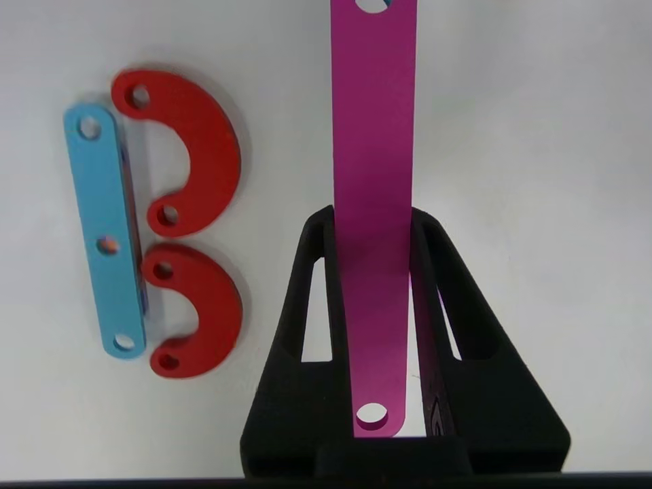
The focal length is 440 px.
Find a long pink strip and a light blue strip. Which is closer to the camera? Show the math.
Long pink strip: at (374, 136), depth ≈ 11.3 cm
Light blue strip: at (105, 230), depth ≈ 19.1 cm
Comparison: 11.3 < 19.1
Answer: long pink strip
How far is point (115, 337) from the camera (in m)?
0.211
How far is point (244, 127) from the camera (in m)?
0.189
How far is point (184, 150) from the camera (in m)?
0.191
